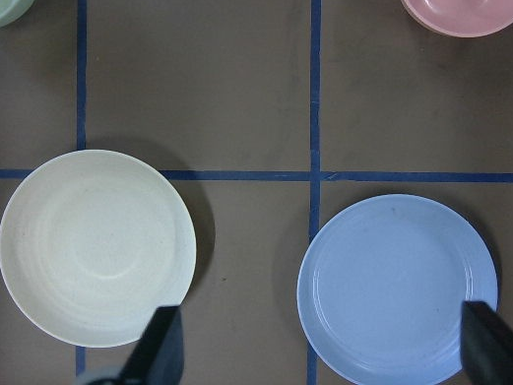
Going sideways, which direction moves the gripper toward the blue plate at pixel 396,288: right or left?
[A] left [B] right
[B] right
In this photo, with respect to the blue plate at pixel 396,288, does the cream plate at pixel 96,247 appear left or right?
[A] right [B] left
[B] left
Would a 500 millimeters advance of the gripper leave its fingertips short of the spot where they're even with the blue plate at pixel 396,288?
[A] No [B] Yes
[A] No
